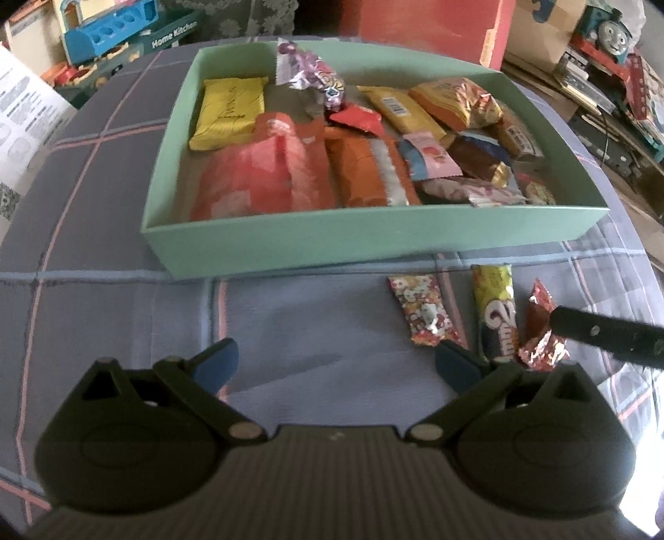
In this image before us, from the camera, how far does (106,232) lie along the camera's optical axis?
19.1 cm

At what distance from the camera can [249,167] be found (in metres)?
0.19

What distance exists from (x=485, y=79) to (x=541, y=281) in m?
0.28

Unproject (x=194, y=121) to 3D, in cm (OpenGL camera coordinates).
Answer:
(-12.6, 12.9, -23.3)

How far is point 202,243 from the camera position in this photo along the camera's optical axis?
0.15 metres

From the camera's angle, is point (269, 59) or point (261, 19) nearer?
point (269, 59)

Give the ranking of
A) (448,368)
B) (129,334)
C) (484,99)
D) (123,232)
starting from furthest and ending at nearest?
(484,99) → (123,232) → (129,334) → (448,368)

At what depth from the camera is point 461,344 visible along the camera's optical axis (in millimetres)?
185

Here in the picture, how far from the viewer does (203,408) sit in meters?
0.07

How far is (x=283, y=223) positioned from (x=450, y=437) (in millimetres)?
124

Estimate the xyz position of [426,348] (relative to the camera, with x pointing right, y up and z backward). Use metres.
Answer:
(0.058, -0.052, -0.184)

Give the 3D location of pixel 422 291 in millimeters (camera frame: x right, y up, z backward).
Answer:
(58, -17, -199)

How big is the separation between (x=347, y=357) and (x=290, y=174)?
125 millimetres

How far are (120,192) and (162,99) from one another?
149 mm

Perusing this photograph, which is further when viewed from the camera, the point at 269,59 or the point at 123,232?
the point at 269,59

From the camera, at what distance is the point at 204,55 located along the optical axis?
0.803 feet

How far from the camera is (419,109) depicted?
283 mm

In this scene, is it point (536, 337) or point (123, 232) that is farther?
point (123, 232)

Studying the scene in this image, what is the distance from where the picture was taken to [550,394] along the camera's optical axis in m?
0.06

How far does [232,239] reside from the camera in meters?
0.16

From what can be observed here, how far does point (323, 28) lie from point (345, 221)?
2.563 ft

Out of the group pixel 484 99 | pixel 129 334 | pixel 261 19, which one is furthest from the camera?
pixel 261 19

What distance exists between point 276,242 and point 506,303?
0.502ft
